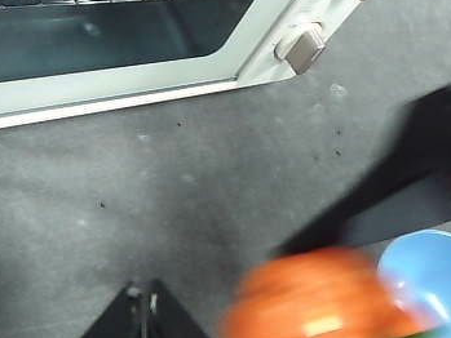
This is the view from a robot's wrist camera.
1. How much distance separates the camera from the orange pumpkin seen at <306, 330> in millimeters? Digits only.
223
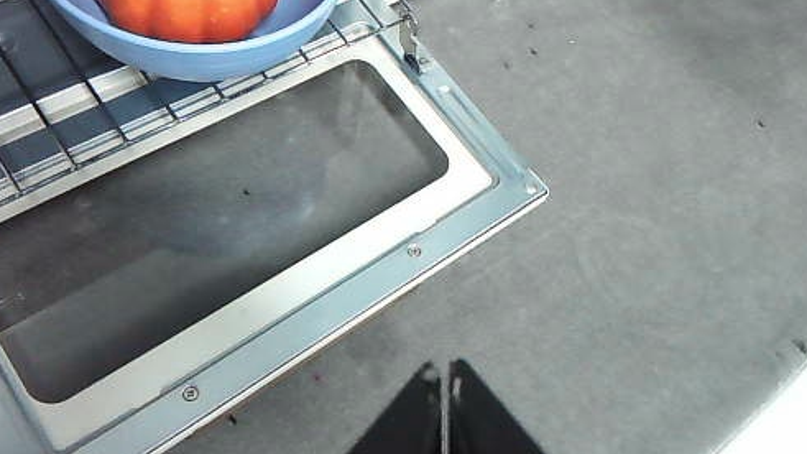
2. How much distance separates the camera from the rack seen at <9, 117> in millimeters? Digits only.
357
